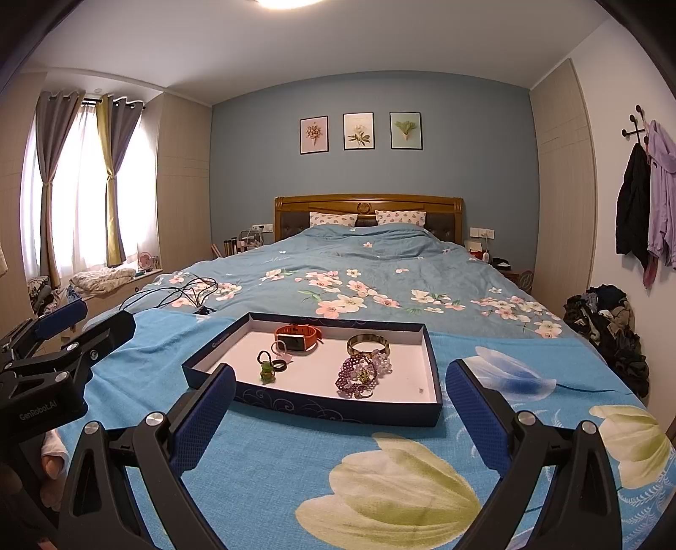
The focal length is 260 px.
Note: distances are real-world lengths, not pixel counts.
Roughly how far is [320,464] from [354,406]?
2.55 inches

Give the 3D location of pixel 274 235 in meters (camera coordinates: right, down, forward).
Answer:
(-0.661, -0.581, 2.544)

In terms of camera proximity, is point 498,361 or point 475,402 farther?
point 498,361

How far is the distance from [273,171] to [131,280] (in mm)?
1782

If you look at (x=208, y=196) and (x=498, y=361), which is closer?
(x=498, y=361)

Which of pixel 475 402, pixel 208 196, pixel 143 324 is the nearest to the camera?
pixel 475 402

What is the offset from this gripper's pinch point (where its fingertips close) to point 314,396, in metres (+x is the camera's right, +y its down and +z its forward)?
(-0.025, 0.062, 0.105)

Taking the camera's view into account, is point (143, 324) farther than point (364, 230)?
No

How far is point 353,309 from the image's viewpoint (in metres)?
0.672

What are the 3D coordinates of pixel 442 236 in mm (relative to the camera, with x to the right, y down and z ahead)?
(903, -493, 2114)

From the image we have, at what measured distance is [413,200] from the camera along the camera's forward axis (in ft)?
7.077

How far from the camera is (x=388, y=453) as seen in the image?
7.74 inches

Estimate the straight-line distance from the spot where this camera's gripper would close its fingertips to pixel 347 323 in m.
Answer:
0.279

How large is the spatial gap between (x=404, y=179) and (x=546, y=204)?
141.9 centimetres

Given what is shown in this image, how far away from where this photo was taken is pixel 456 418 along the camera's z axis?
0.230 meters

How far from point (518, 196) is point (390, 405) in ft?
8.558

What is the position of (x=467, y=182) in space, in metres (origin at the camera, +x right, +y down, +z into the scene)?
(1.187, -1.019, 2.044)

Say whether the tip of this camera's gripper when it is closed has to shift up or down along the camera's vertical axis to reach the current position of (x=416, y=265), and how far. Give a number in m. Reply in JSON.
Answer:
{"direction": "up", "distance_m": 0.175}

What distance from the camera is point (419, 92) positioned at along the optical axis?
6.124 ft

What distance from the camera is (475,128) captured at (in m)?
1.849

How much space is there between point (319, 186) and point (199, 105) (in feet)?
6.158

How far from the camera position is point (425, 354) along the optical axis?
1.120 ft

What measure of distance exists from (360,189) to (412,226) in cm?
67.9

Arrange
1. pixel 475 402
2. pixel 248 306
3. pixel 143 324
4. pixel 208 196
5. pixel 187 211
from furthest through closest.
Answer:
pixel 208 196 → pixel 187 211 → pixel 248 306 → pixel 143 324 → pixel 475 402

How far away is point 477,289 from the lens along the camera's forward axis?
951mm

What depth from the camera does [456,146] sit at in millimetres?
1961

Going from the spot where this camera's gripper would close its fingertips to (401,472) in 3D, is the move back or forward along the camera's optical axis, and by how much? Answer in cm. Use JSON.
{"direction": "forward", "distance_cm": 4.6}
